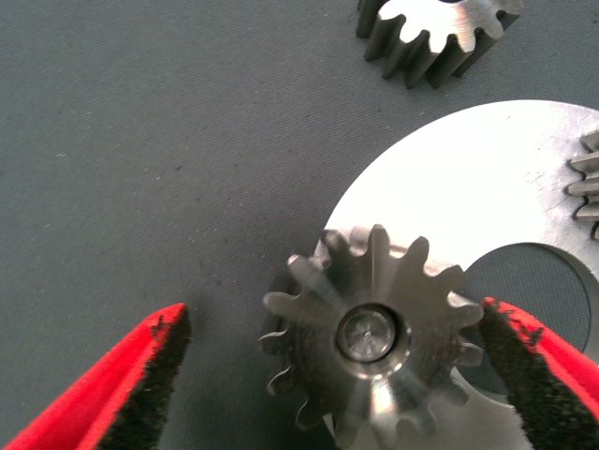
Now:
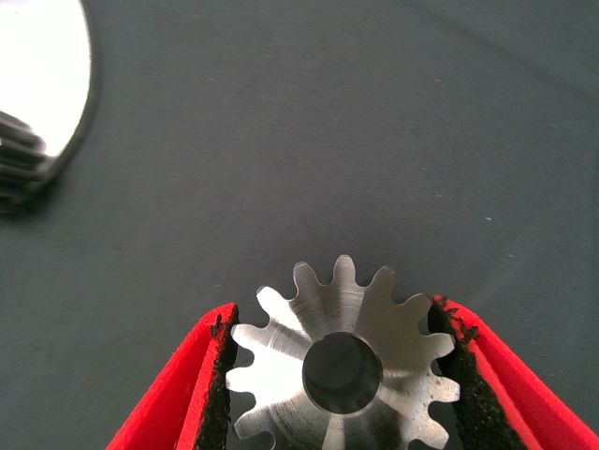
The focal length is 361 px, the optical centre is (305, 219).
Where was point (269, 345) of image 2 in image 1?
moved
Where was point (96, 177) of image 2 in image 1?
out of view
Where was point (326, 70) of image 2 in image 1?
out of view
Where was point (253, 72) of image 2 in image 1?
out of view
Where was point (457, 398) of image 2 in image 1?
on the gripper
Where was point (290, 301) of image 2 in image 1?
moved
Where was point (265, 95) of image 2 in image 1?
out of view
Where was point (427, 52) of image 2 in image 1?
out of view
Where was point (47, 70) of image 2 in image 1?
out of view
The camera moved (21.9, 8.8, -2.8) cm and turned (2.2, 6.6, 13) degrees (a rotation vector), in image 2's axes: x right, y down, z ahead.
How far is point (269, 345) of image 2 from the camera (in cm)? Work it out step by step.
Same point in image 1: it moved, so can't triangulate
Depth by eye ≈ 7.5 cm
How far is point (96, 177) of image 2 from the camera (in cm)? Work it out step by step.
Same point in image 1: out of view, so can't triangulate
Depth by eye ≈ 15.5 cm
